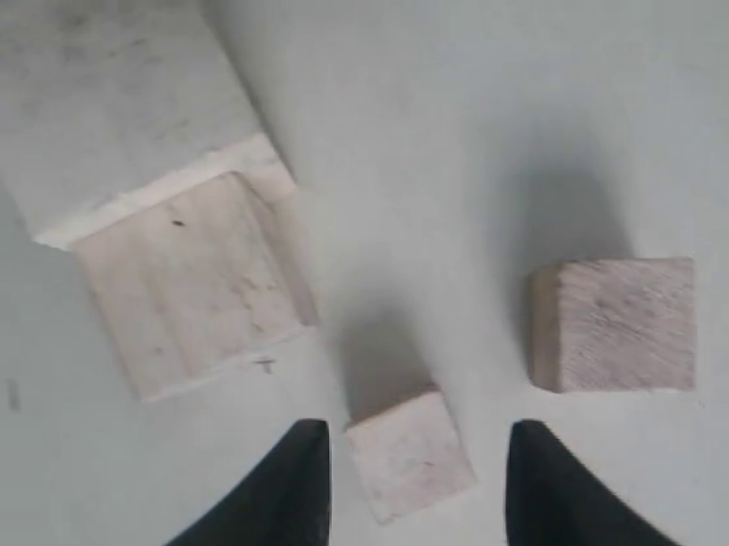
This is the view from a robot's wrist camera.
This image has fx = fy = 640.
Query: Estimate the smallest cube's real width, not how big it looks in the image.
Result: 0.038 m.
Query: What's the distance to the smallest cube from the camera position?
Result: 0.236 m.
